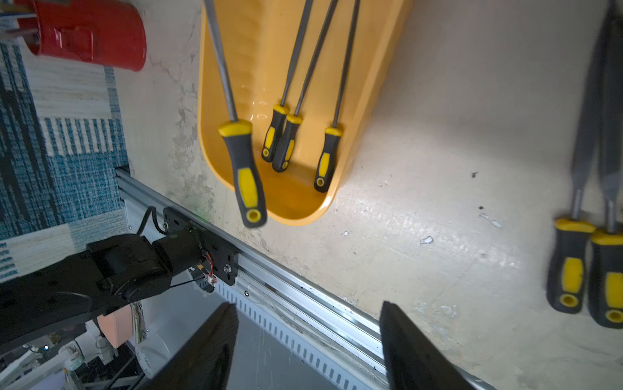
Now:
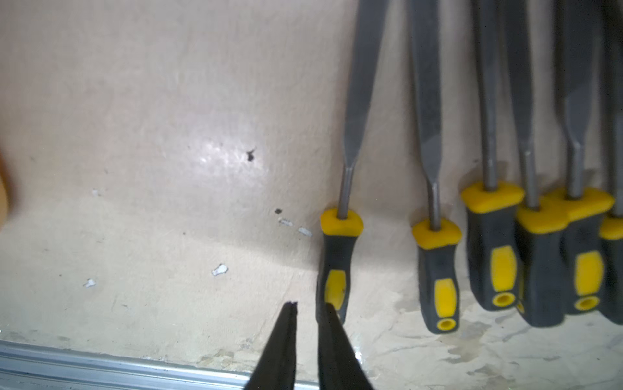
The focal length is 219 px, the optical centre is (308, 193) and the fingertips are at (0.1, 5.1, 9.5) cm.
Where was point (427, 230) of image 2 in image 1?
[603, 232]
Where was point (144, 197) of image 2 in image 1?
[403, 190]
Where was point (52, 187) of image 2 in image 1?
[361, 179]
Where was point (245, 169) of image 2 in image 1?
[467, 182]
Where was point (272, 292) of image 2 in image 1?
[457, 265]
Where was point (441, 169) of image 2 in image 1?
[618, 193]
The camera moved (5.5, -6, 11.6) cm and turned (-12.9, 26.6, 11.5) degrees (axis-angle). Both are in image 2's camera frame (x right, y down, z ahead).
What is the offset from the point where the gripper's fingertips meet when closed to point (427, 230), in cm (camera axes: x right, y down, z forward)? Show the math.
In image 1: (603, 232)
Lens distortion: small
With the camera's turn undone = (603, 232) rotated by (12.9, -26.6, -11.5) degrees = (418, 145)
Disparity in y = 145 - 230 = -85 px
Pixels from centre = 145 - 193 = -48 px
Depth = (focal length * move down - pixels from centre * move ahead) / disparity = (219 * (-6) - (-48) * 11.6) / (-85) = (-1314 - (-556.8)) / (-85) = -757.2 / (-85) = 8.9 cm
Right of the camera = (x - centre x) * depth / focal length = (427 - 308) * 8.9 / 219 = 4.8 cm
Down from the camera = (y - centre y) * depth / focal length = (230 - 193) * 8.9 / 219 = 1.5 cm
Offset = (right, down, depth) - fingertips = (4.8, 1.5, 8.9) - (0.1, 5.1, 9.5) = (4.7, -3.6, -0.6) cm
Between the fingers? no
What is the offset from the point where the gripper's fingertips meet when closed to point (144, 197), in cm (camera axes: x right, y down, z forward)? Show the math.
In image 1: (403, 190)
Lens distortion: small
With the camera's turn undone = (403, 190) rotated by (12.9, -26.6, -11.5) degrees = (290, 133)
Disparity in x = 290 - 144 = 146 px
Pixels from centre = 290 - 308 = -18 px
Depth = (focal length * move right - pixels from centre * move ahead) / disparity = (219 * 5.5 - (-18) * 11.6) / 146 = (1204.5 - (-208.8)) / 146 = 1413.3 / 146 = 9.7 cm
Right of the camera = (x - centre x) * depth / focal length = (144 - 308) * 9.7 / 219 = -7.3 cm
Down from the camera = (y - centre y) * depth / focal length = (197 - 193) * 9.7 / 219 = 0.2 cm
Offset = (right, down, depth) - fingertips = (-7.3, 0.2, 9.7) - (0.1, 5.1, 9.5) = (-7.4, -4.9, 0.2) cm
Between the fingers? no
